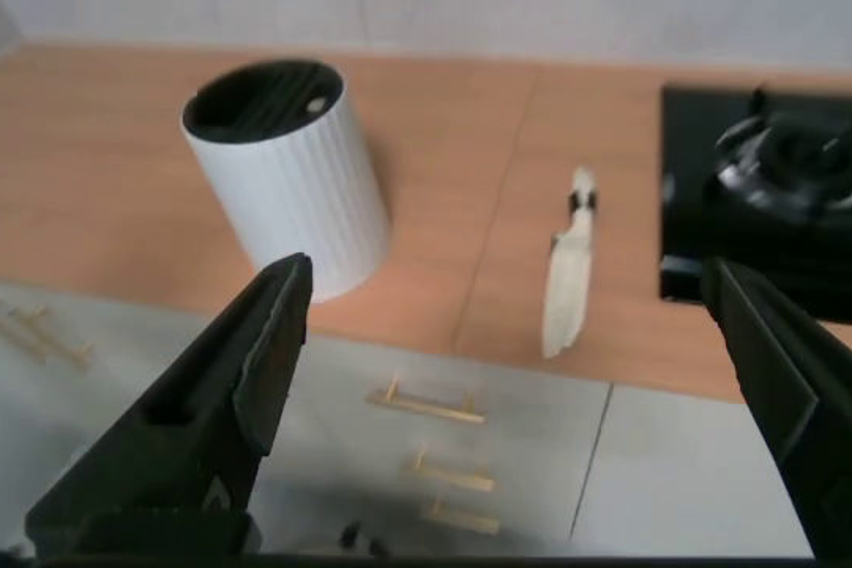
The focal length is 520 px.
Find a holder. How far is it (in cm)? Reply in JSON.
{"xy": [291, 174], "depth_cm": 43.6}
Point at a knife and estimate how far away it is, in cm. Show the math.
Pixel: (570, 269)
Edges: (550, 260), (590, 265)
Size in the image = √((590 - 550)² + (265 - 260)²) = 40 px
True size ≈ 4.4 cm
Distance = focal length × true size / size in the image = 520 × 4.4 / 40 = 57.2 cm
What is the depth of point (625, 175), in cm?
67.2
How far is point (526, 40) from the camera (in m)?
0.876
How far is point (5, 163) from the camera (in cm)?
77.8
